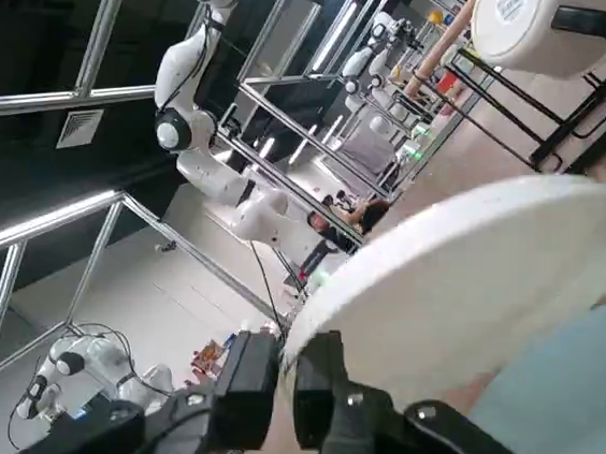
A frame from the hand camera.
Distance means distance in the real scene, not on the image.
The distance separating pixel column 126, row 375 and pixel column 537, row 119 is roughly 1.7 meters.
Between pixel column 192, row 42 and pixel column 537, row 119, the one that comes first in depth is pixel column 537, row 119.
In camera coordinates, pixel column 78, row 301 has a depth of 2.6 meters.
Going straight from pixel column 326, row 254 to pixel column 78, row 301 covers 2.1 meters.
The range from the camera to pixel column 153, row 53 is 4.1 meters.
